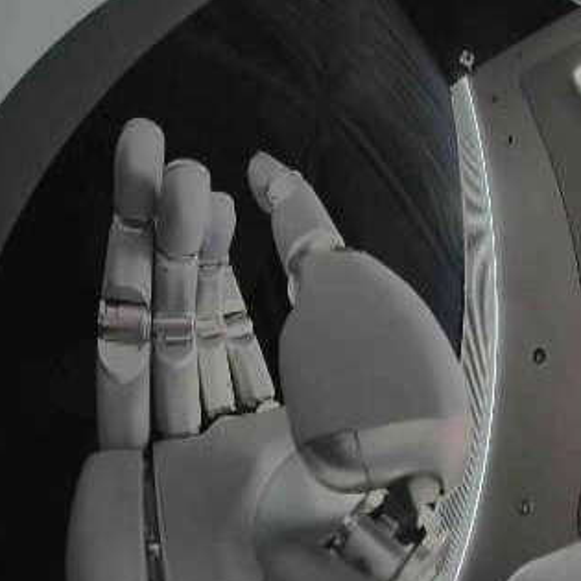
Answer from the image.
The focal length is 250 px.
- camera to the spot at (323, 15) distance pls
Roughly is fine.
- The spot at (323, 15) sits about 35 inches away.
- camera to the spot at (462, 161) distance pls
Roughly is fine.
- The spot at (462, 161) sits about 59 inches away.
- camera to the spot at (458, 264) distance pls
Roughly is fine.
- The spot at (458, 264) sits about 48 inches away.
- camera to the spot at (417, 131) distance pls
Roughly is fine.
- The spot at (417, 131) sits about 46 inches away.
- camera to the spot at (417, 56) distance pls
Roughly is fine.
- The spot at (417, 56) sits about 57 inches away.
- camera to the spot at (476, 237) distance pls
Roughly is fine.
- The spot at (476, 237) sits about 51 inches away.
